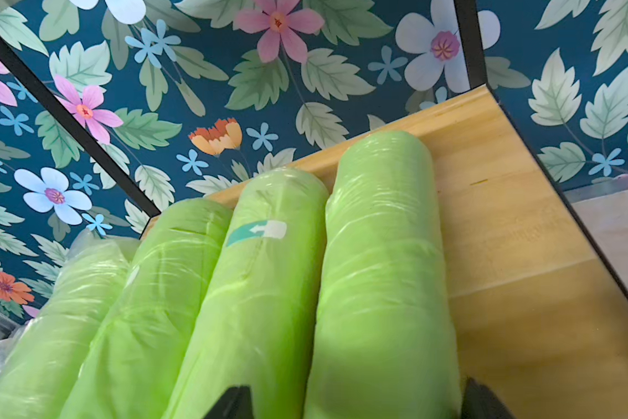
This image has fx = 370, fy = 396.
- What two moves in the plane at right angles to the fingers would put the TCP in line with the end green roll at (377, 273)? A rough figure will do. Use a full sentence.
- Lining up the fingers on the end green roll at (377, 273) means moving them 1 cm right and 1 cm up.
